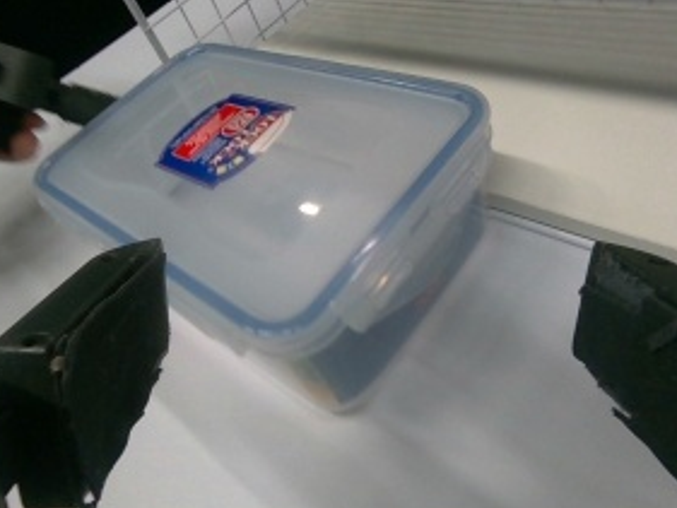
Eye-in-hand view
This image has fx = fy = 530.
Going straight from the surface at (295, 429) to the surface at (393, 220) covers 9.2 cm.
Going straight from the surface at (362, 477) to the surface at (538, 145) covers 16.3 cm.
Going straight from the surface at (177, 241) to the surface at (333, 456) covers 9.5 cm.
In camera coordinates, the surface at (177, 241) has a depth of 18.4 cm.
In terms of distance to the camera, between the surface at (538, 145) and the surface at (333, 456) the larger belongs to the surface at (538, 145).
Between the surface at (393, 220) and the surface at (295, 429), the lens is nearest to the surface at (393, 220).
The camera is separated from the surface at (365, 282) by 15.5 cm.
